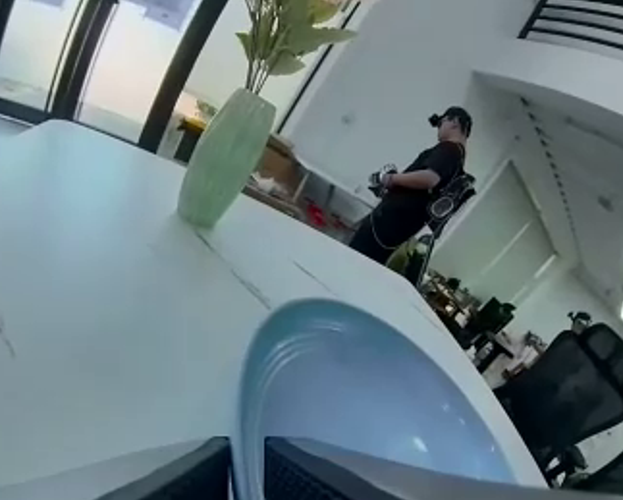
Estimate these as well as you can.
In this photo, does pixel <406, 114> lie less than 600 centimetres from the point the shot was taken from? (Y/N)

Y.

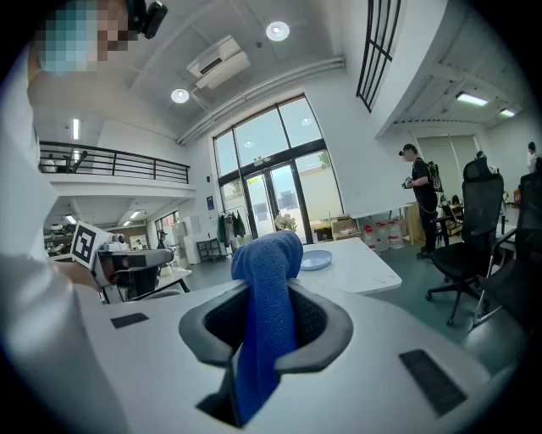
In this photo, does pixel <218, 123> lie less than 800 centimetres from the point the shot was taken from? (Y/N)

Y.

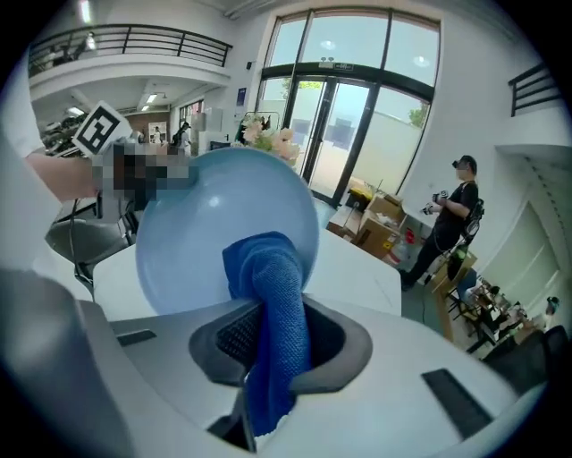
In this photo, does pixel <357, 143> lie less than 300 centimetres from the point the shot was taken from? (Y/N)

Y.

